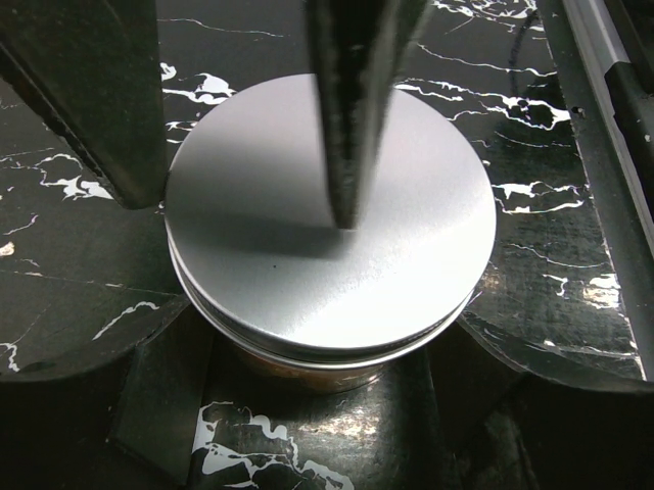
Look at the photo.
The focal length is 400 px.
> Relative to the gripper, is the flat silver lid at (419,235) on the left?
no
